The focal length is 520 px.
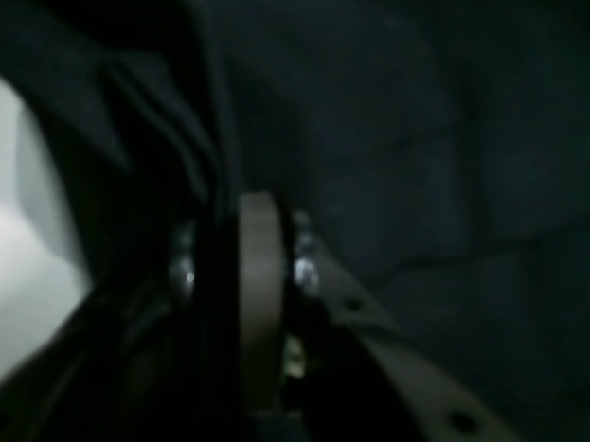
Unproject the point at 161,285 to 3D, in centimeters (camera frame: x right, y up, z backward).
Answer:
(-2.4, -1.2, -9.0)

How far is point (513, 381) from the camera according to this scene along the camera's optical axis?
0.154 meters

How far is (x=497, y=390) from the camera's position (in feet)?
0.503

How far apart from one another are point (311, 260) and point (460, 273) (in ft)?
0.250

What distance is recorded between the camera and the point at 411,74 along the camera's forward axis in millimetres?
168

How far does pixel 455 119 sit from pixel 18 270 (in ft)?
0.501

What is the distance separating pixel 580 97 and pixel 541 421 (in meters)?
0.099

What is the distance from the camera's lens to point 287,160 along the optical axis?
6.18 inches

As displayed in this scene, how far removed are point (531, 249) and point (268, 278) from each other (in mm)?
97

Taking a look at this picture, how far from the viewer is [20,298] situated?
0.168 metres

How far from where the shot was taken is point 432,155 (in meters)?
0.162

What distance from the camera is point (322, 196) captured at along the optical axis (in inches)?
6.13

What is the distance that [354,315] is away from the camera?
82 mm

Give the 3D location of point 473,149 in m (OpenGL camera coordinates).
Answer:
(0.053, 0.022, -0.164)

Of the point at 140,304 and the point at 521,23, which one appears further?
the point at 521,23

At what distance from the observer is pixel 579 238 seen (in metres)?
0.162

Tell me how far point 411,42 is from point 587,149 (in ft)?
0.205

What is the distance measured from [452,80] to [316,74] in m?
0.042

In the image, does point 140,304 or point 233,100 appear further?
point 233,100

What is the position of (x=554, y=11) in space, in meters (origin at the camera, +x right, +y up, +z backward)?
(0.081, 0.066, -0.175)

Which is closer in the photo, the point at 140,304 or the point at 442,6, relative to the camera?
the point at 140,304
